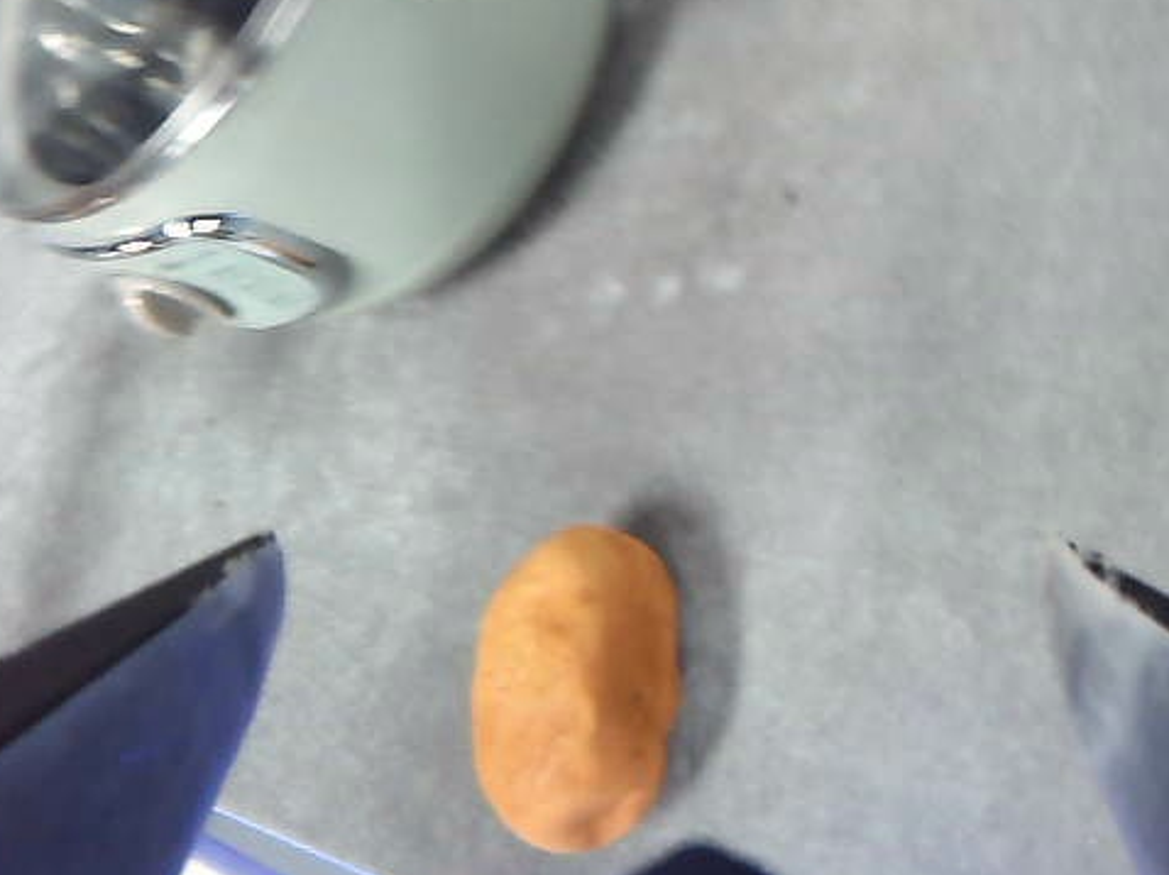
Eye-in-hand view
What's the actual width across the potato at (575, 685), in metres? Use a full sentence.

The potato at (575, 685) measures 0.065 m across.

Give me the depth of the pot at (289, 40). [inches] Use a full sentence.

The distance between the lens and the pot at (289, 40) is 12.9 in.

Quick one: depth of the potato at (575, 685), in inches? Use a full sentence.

From the viewpoint of this photo, the potato at (575, 685) is 12.4 in away.

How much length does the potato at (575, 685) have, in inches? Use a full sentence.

In real life, the potato at (575, 685) is about 3.7 in long.

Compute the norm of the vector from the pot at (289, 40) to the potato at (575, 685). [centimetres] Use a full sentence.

The vector from the pot at (289, 40) to the potato at (575, 685) has a length of 20.6 cm.

